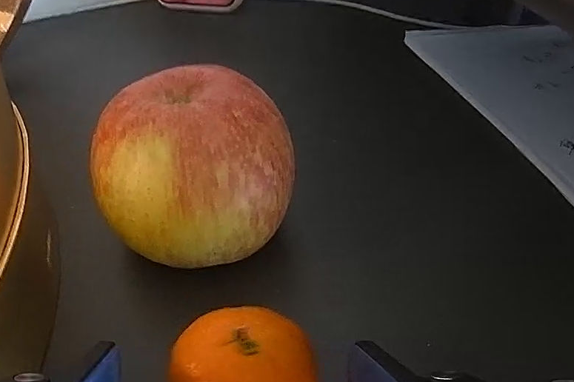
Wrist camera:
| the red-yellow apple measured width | 2.9 in |
